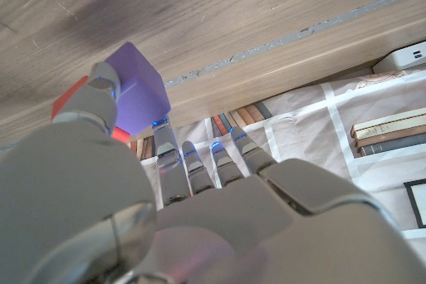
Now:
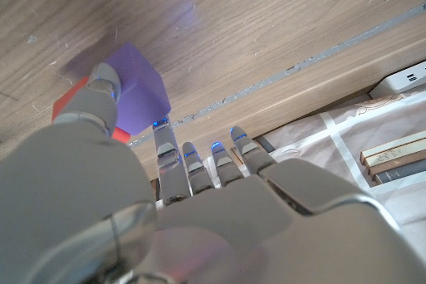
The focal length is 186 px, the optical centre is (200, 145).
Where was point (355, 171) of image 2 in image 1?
[343, 142]
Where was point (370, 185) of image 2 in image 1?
[355, 156]
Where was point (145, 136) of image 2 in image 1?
hidden
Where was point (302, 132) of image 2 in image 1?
[301, 101]
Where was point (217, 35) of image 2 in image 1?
out of view
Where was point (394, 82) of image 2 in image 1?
[400, 58]
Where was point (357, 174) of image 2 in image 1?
[345, 146]
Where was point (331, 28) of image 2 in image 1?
out of view
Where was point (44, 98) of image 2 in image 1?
[46, 33]
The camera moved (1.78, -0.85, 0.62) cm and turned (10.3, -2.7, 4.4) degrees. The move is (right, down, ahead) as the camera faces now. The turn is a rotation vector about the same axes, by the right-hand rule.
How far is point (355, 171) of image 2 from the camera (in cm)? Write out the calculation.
Same point in image 1: (343, 142)
Lens distortion: small
Corrected for the turn = (343, 142) rotated by (-10.3, 2.7, -4.4) degrees = (359, 164)
Parallax in y = 164 - 171 = -7 px, too small to triangulate
Depth by eye ≈ 41.8 cm
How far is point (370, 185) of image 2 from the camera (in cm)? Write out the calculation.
Same point in image 1: (355, 156)
Lens distortion: small
Corrected for the turn = (355, 156) rotated by (-10.3, 2.7, -4.4) degrees = (376, 178)
Parallax in y = 178 - 185 = -7 px, too small to triangulate
Depth by eye ≈ 40.3 cm
